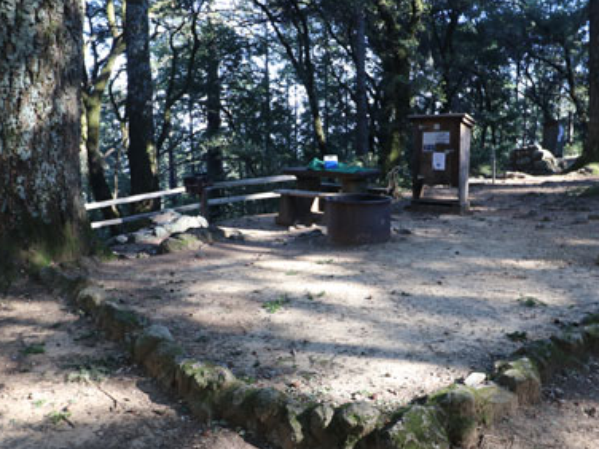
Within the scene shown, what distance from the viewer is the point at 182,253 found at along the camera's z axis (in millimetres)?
7453

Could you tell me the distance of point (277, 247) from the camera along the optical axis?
7655 millimetres

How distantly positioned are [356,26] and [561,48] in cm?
1474

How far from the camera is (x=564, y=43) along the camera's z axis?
24.9 metres

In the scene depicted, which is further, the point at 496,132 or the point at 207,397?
the point at 496,132

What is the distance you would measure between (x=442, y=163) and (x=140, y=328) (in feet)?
22.2

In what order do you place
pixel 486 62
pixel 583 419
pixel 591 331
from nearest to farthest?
pixel 583 419, pixel 591 331, pixel 486 62

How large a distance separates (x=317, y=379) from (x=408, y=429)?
2.96ft

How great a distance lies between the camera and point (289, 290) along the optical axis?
5.25 meters

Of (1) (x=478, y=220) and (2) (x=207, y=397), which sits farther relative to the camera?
(1) (x=478, y=220)

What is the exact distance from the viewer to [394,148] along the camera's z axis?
14.6 meters

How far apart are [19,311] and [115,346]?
1.51 meters

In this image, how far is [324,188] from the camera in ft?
31.8

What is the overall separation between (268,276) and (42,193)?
264cm

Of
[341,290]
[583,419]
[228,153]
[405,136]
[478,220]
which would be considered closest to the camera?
[583,419]

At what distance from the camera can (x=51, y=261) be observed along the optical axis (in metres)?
5.87

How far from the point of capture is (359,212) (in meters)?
7.13

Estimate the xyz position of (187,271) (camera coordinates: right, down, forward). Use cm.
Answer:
(-132, 55, 631)

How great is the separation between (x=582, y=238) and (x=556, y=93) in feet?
101

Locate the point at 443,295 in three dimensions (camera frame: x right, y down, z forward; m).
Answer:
(1.32, 0.65, 4.86)

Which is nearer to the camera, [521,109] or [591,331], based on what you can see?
[591,331]

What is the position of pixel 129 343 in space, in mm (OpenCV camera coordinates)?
(-1242, 872, 3938)

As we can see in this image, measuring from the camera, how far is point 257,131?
23.1 m
